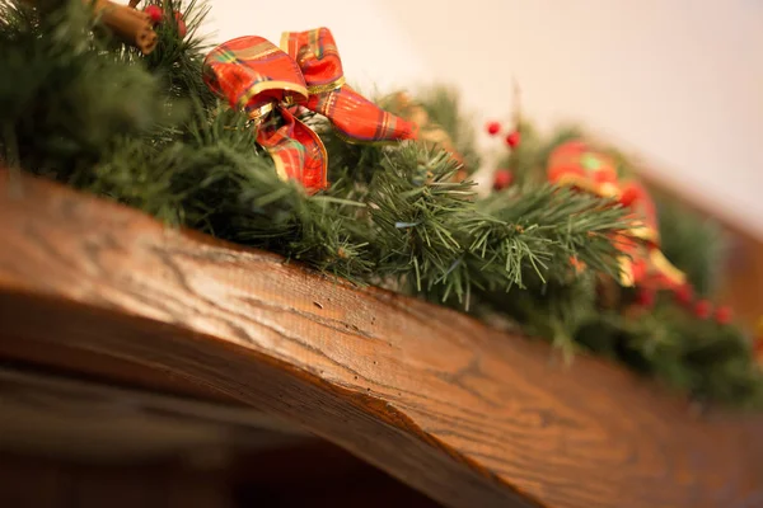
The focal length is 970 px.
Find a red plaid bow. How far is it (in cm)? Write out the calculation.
Position in the image: (299, 86)
Edges: (215, 48), (413, 137)
Size in pixels = sqrt((413 - 215)^2 + (137 - 48)^2) = 217 px
True size: about 11.5 cm
Distance = focal length * true size / size in pixels = 970 * 11.5 / 217 = 51.4 cm
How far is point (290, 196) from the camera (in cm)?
46.5
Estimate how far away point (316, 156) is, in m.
0.512
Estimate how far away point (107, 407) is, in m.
0.679
